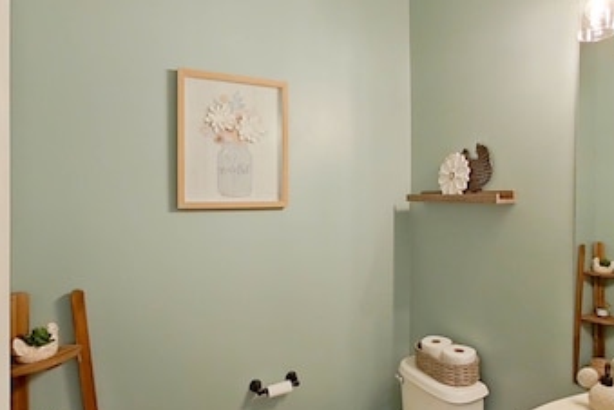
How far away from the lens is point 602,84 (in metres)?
1.17

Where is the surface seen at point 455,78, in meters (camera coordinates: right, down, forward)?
(0.65, -0.54, 1.74)

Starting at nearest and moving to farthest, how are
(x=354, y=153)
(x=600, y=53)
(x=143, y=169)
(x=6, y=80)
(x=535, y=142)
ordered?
1. (x=6, y=80)
2. (x=600, y=53)
3. (x=535, y=142)
4. (x=143, y=169)
5. (x=354, y=153)

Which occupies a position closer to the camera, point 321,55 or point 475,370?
point 475,370

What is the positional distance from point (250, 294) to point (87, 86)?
0.95 meters

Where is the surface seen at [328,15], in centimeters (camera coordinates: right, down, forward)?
(11, -84, 188)

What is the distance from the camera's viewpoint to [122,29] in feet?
5.24

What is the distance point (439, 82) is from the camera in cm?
184

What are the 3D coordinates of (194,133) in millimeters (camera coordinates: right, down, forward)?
(-403, -270, 1677)

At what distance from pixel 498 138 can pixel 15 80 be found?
1642 mm

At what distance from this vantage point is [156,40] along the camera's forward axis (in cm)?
164

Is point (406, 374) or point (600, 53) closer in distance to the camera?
point (600, 53)

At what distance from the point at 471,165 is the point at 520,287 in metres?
0.50

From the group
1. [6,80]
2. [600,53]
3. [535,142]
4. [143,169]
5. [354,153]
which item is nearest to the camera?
[6,80]

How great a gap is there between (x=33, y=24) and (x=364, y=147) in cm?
127

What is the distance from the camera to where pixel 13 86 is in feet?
4.87

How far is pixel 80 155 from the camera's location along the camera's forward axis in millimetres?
1564

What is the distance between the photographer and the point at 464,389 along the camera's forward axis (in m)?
1.55

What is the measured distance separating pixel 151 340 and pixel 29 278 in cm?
43

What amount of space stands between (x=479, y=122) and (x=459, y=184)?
0.26 meters

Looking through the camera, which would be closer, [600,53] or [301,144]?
[600,53]

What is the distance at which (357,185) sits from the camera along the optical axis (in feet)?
6.39

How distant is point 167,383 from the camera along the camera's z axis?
5.49 feet
